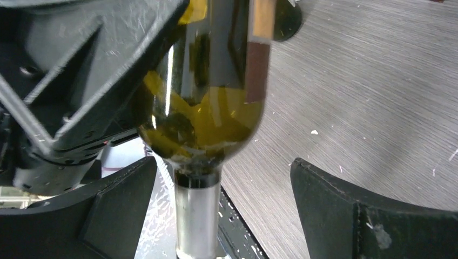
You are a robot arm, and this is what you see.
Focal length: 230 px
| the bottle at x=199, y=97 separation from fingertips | 6.6cm |
